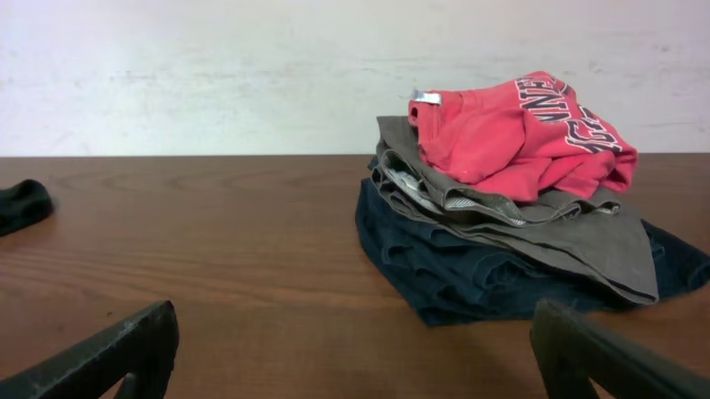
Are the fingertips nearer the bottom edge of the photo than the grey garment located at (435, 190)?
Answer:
Yes.
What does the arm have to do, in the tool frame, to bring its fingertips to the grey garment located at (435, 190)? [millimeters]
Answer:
Using the gripper's own axes, the move from the fingertips to the grey garment located at (435, 190) is 70mm right, 51mm down and 213mm forward.
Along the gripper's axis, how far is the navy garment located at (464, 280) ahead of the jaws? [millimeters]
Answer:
Roughly 174mm.
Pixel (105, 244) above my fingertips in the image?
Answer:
Yes.
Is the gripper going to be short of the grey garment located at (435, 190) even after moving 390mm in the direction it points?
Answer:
No
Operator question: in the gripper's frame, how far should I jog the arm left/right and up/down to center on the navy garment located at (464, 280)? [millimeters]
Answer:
The in-plane displacement from the gripper axis to the navy garment located at (464, 280) amounts to 93mm right and 117mm down.
